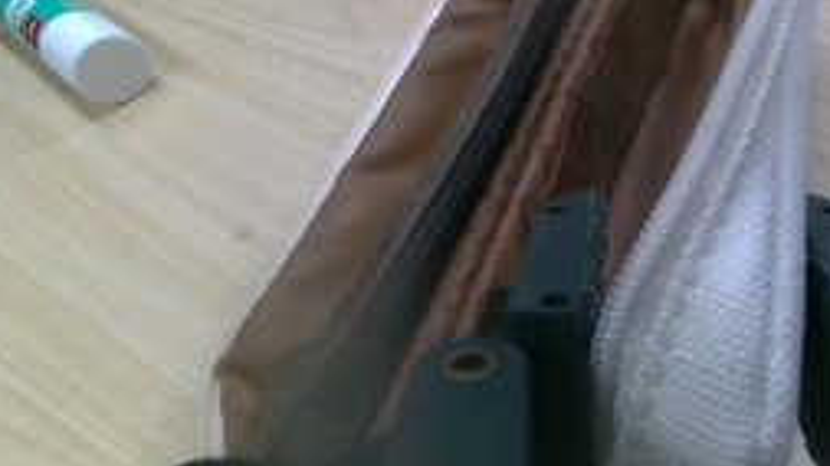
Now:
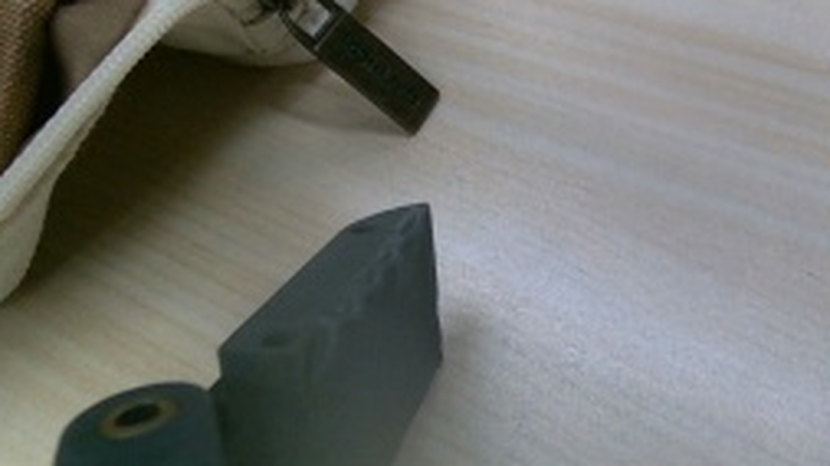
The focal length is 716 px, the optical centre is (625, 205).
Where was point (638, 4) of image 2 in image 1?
out of view
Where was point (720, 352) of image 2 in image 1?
out of view
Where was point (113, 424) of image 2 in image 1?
on the gripper
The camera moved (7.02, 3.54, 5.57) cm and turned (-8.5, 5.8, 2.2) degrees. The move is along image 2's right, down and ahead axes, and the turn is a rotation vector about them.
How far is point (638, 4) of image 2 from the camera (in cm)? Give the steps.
Match in image 1: out of view, so can't triangulate
Estimated depth ≈ 14.4 cm
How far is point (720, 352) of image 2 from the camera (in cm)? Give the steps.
Match in image 1: out of view, so can't triangulate
Estimated depth ≈ 10.9 cm
